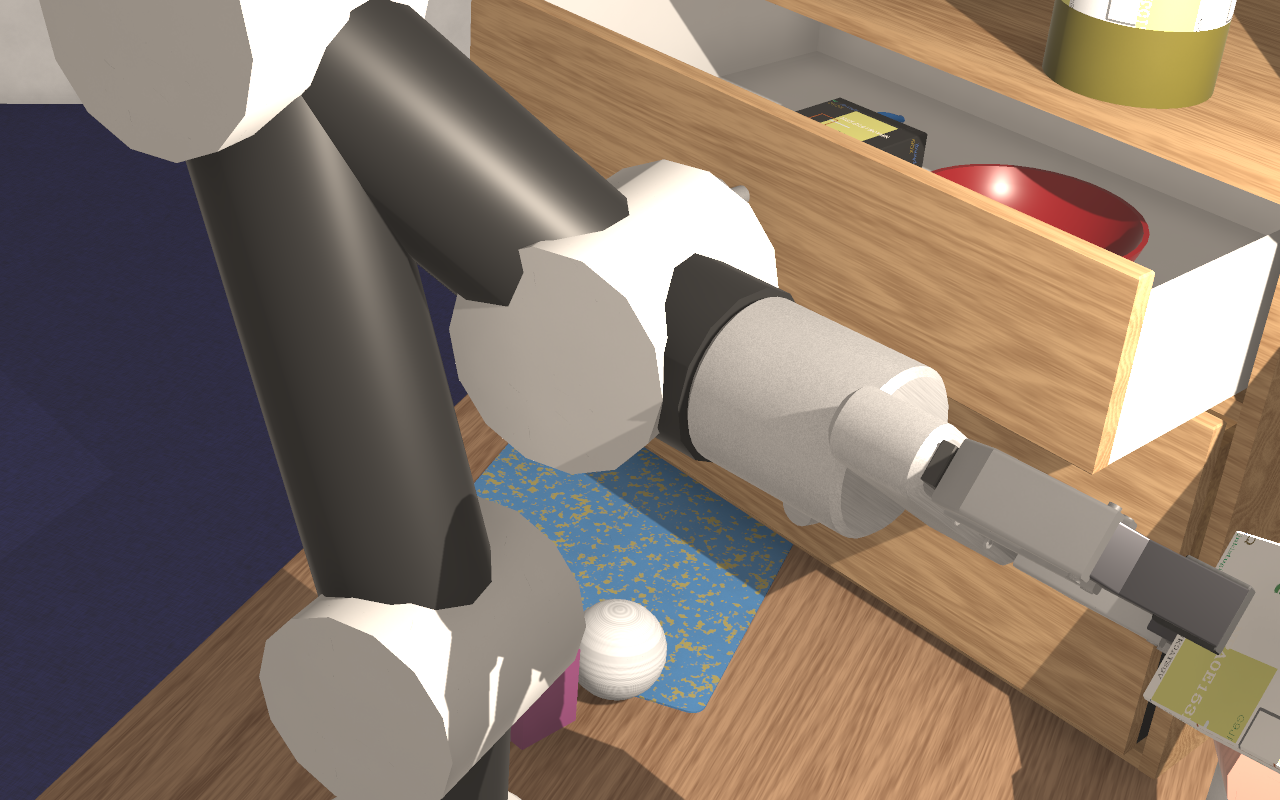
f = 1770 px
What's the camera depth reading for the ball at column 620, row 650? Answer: The depth is 97.3 centimetres.
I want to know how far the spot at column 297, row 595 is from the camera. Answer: The depth is 107.1 centimetres.
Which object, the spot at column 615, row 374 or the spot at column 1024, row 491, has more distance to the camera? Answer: The spot at column 615, row 374, I'd say.
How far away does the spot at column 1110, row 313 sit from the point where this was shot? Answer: Estimated at 76.3 centimetres.
